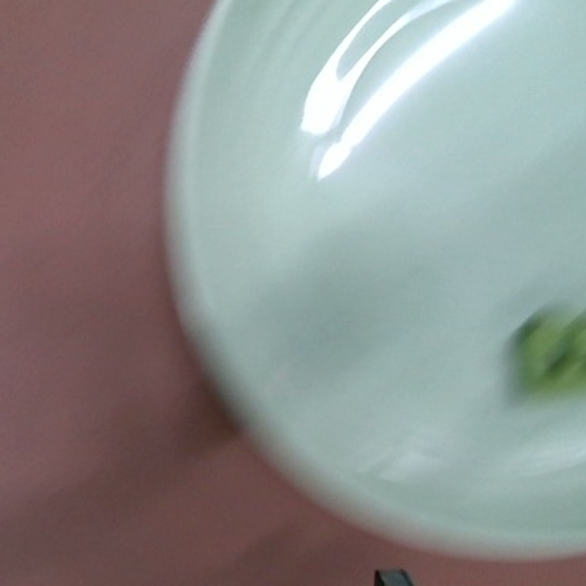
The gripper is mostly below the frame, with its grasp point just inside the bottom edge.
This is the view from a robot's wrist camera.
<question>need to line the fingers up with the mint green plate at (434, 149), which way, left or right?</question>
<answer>right</answer>
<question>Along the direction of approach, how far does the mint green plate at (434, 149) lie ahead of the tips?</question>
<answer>3.0 centimetres</answer>
